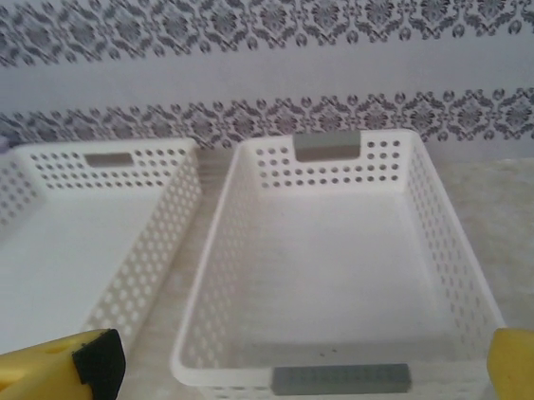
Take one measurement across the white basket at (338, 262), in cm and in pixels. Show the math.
Actual span ≈ 20.7 cm
Opposite edges: (196, 275), (480, 269)
Apparent span = √((480 − 196)² + (275 − 269)²) = 284 px
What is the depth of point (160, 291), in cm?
38.0
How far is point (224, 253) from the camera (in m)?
0.335
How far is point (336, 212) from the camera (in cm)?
44.9
